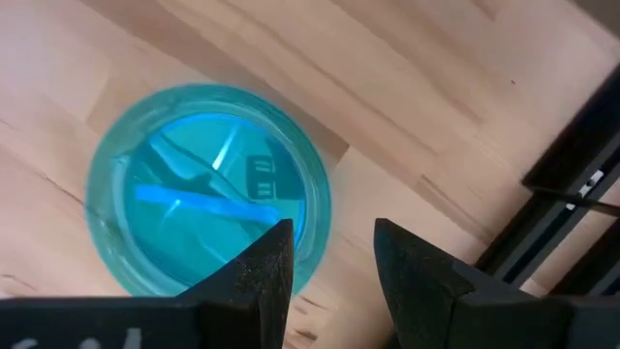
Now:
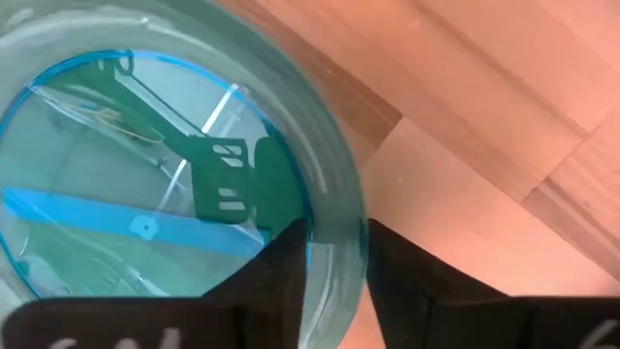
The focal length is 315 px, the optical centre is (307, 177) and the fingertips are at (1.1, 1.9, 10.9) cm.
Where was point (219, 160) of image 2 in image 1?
[256, 168]
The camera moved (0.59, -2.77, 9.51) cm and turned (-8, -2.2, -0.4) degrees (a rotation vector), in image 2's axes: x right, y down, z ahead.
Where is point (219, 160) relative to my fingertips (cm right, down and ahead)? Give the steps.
Same point in image 1: (256, 168)
Lens distortion: small
With the camera's turn undone = (256, 168) rotated by (8, 2.2, 0.4) degrees = (268, 123)
Disparity in x = 268 - 219 = 49 px
Pixels from centre = 268 - 307 = -39 px
Depth = (focal length · move right - pixels from centre · move ahead) / disparity = (315 · 0.59 - (-39) · 9.51) / 49 = (185.85 - (-370.89)) / 49 = 556.74 / 49 = 11.4 cm
Right of the camera = (x - centre x) · depth / focal length = (219 - 307) · 11.4 / 315 = -3.2 cm
Down from the camera = (y - centre y) · depth / focal length = (160 - 177) · 11.4 / 315 = -0.6 cm
Offset = (right, down, depth) - fingertips = (-3.2, -0.6, 11.4) - (1.1, 1.9, 10.9) = (-4.3, -2.5, 0.5) cm
Between the fingers? no
